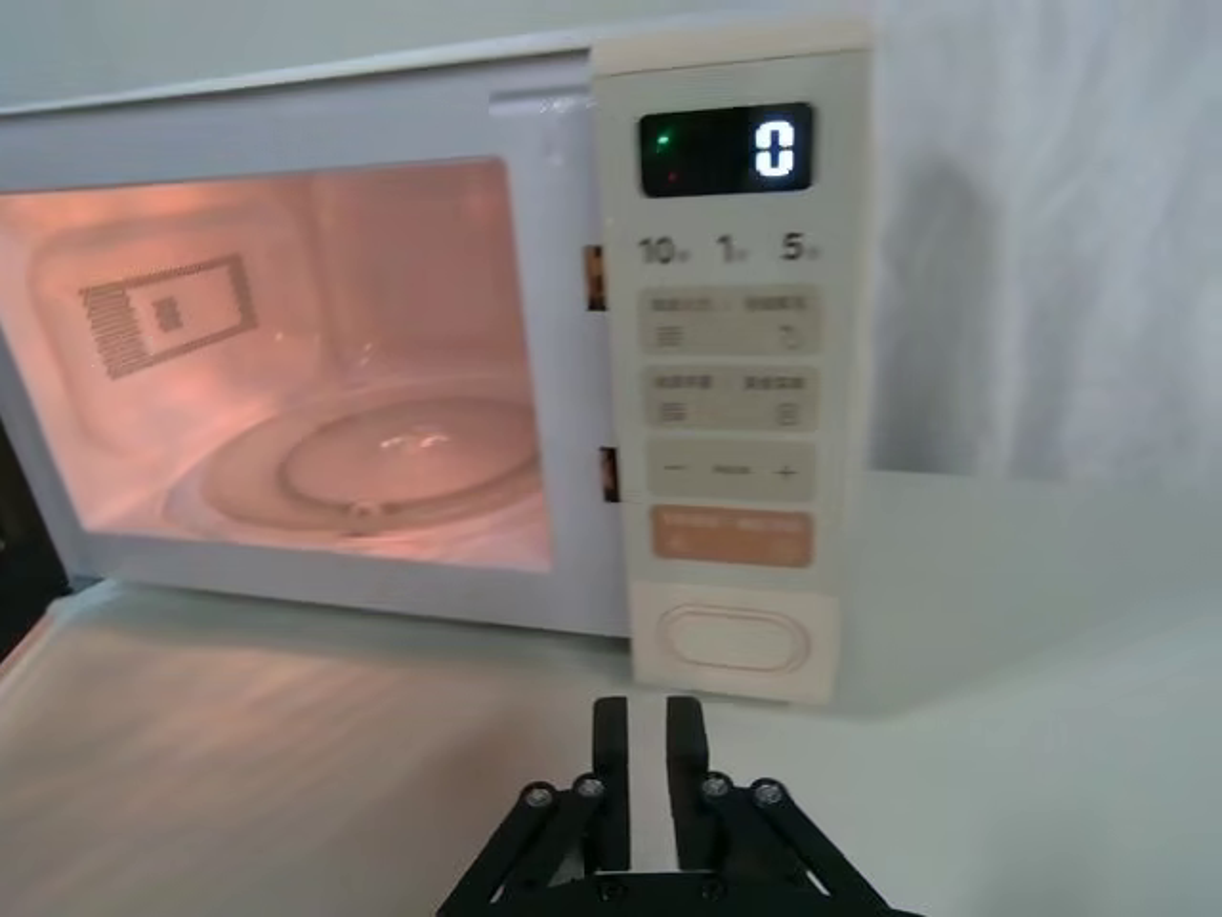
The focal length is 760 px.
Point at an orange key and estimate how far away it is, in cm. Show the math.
Position in the image: (730, 537)
Edges: (652, 529), (814, 542)
Size in the image = √((814 - 652)² + (542 - 529)²) = 163 px
Physical size ≈ 5.8 cm
Distance from the camera = focal length · physical size / size in the image = 760 · 5.8 / 163 = 27.0 cm
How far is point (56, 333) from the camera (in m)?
0.401
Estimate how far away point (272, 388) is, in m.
0.548
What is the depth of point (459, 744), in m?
0.308
